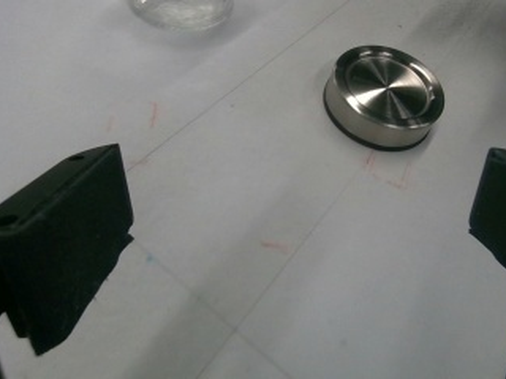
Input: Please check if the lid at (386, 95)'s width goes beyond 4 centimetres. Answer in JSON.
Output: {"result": true}
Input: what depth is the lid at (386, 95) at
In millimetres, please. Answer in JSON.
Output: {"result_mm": 206}
